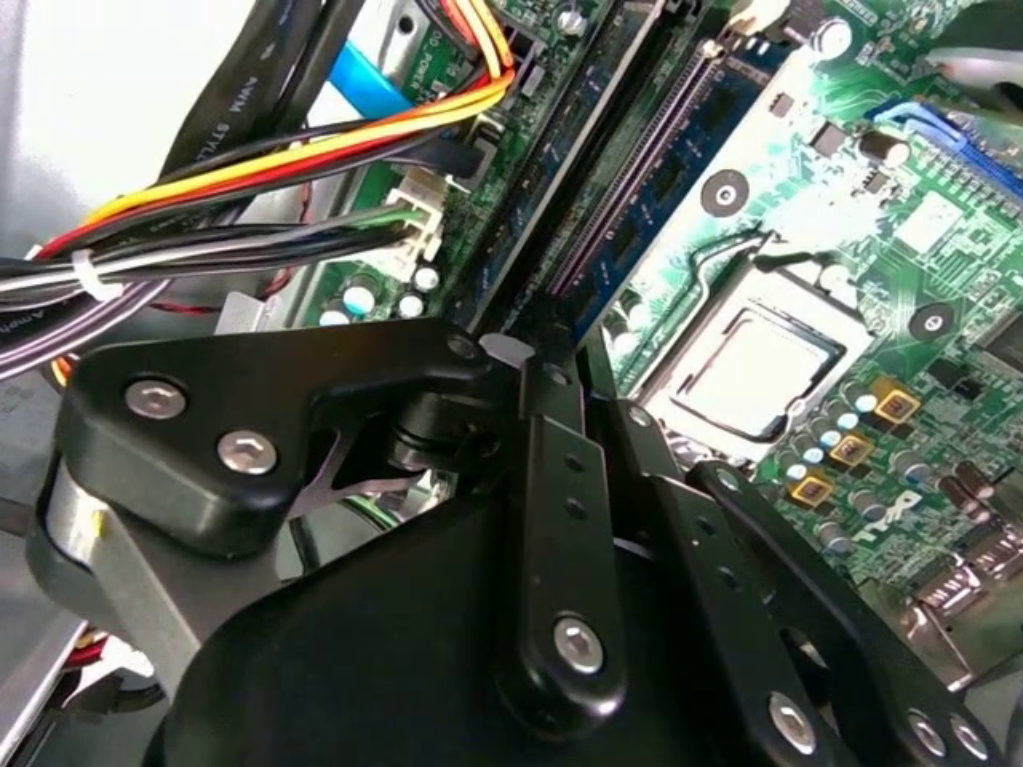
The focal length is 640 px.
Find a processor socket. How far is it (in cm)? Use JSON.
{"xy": [769, 344], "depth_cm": 17.3}
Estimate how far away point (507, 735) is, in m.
0.06
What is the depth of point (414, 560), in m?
0.08
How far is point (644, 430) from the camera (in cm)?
12.3
